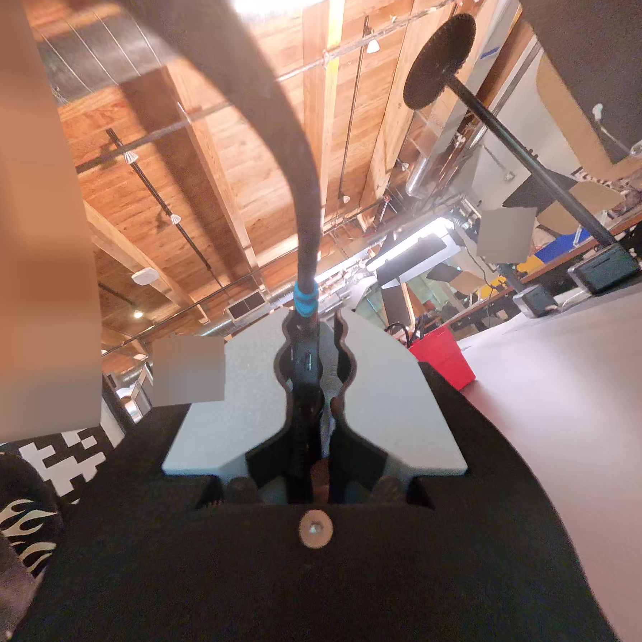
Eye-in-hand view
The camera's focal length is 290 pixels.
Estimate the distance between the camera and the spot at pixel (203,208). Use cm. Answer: 357
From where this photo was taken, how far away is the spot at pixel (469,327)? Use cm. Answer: 450
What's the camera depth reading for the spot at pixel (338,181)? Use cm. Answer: 471
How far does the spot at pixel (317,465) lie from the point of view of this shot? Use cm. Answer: 16
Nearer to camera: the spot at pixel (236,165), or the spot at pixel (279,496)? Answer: spot at pixel (279,496)
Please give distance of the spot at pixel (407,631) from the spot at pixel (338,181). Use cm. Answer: 521
